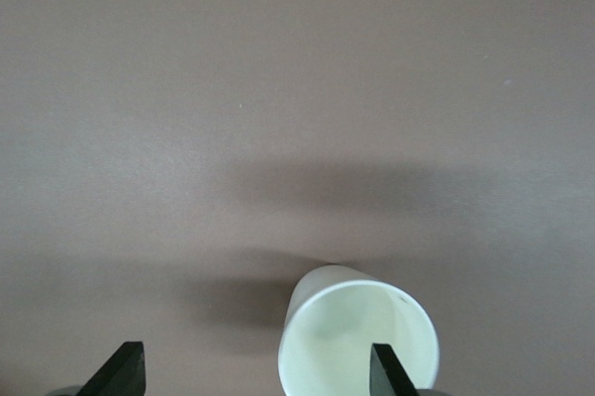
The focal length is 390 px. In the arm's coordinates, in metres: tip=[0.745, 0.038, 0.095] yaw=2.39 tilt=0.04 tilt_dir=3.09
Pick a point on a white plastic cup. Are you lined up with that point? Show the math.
White plastic cup: pixel (343, 311)
Where the gripper would land: (262, 301)
Offset right in the picture ≈ 0.056 m
Offset up in the picture ≈ -0.008 m
Picture right, in the arm's axes = (cos(yaw), sin(yaw)) = (cos(2.39), sin(2.39)) = (-0.731, 0.683)
Picture up, in the arm's axes = (-sin(yaw), cos(yaw)) = (-0.683, -0.731)
Move = offset right * picture right + offset up * picture up = 0.056 * (-0.731, 0.683) + (-0.008) * (-0.683, -0.731) = (-0.035, 0.044) m
New position = tip + move = (0.745, 0.038) + (-0.035, 0.044) = (0.710, 0.082) m
Distance to move = sqrt((-0.035)^2 + 0.044^2) = 0.056 m
Lined up (within 0.02 m)? 0.056 >= 0.02, so no
